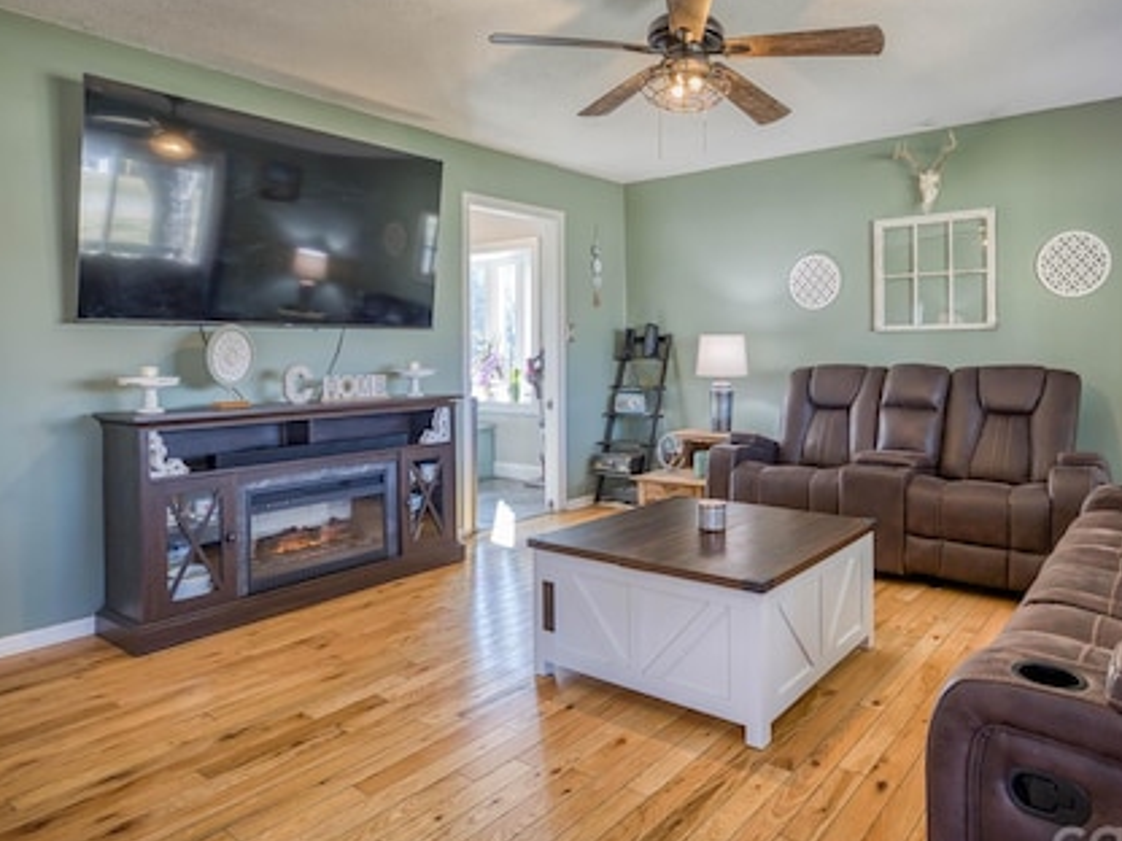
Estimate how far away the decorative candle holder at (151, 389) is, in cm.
305.4
